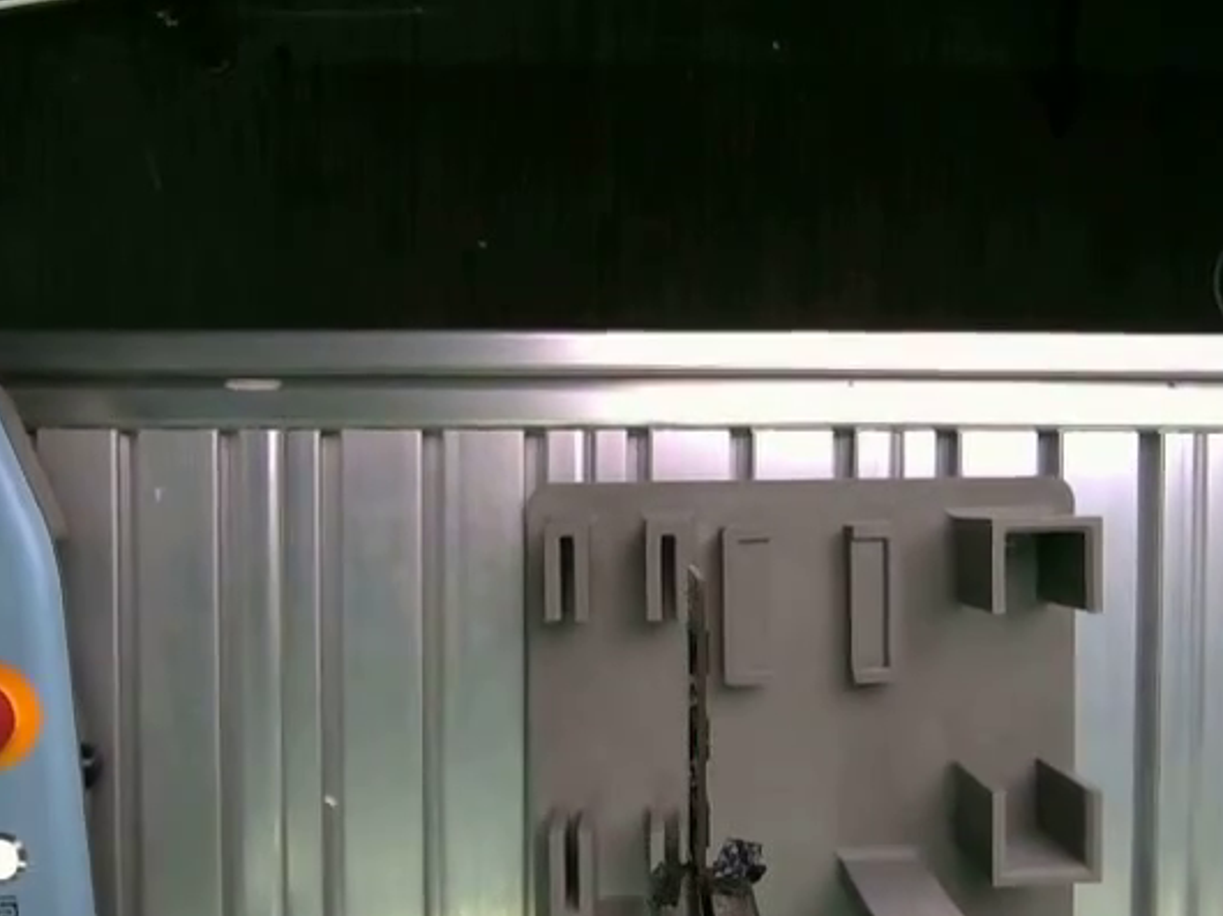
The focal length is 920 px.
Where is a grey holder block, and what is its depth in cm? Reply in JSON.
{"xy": [1021, 554], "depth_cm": 34.6}
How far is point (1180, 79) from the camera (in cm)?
115.2
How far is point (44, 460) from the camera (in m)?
0.349
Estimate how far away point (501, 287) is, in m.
1.154
